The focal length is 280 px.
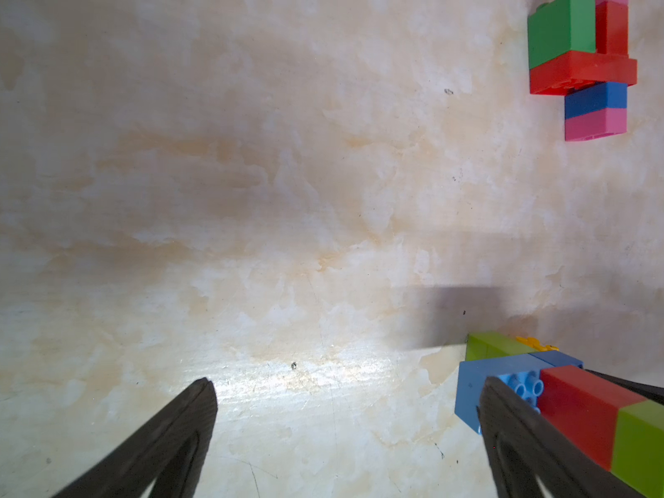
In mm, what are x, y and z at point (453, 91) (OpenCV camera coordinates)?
(89, -108, 197)

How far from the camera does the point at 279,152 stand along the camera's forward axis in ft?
0.52

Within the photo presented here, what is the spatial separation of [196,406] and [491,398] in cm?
9.2

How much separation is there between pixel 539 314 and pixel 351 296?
198mm

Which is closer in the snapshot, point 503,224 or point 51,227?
point 51,227

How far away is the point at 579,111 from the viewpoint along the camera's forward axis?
0.764ft

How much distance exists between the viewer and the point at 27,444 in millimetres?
134

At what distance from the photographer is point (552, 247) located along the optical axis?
255 mm

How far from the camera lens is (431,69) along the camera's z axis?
189mm

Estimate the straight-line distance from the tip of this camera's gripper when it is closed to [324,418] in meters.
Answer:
0.11

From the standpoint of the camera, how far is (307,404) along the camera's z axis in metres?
0.18

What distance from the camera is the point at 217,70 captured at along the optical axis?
0.472 ft

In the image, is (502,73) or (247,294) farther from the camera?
(502,73)

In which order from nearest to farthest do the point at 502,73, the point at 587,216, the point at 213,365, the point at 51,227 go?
the point at 51,227
the point at 213,365
the point at 502,73
the point at 587,216

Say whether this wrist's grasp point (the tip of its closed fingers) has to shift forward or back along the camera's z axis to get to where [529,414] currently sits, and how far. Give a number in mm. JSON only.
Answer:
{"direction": "back", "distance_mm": 20}

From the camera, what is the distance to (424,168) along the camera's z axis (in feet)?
0.64

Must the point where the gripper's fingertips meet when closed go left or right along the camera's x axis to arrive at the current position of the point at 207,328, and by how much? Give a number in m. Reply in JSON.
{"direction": "left", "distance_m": 0.071}

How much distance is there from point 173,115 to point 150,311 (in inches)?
3.64

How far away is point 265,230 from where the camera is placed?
0.16 meters

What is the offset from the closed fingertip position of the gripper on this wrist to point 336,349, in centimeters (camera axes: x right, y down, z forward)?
(-0.1, 1.4, 8.7)

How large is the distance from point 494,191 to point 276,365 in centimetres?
20.5

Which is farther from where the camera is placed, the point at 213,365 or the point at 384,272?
the point at 384,272

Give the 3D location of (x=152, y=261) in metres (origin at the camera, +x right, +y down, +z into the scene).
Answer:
(-0.089, 0.005, 0.143)

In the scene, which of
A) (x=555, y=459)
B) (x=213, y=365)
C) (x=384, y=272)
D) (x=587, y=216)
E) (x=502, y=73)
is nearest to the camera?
(x=555, y=459)

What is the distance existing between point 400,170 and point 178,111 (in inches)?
5.27

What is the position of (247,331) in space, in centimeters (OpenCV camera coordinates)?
(-4.8, 4.4, 16.3)

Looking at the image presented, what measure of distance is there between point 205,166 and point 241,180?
0.02 meters
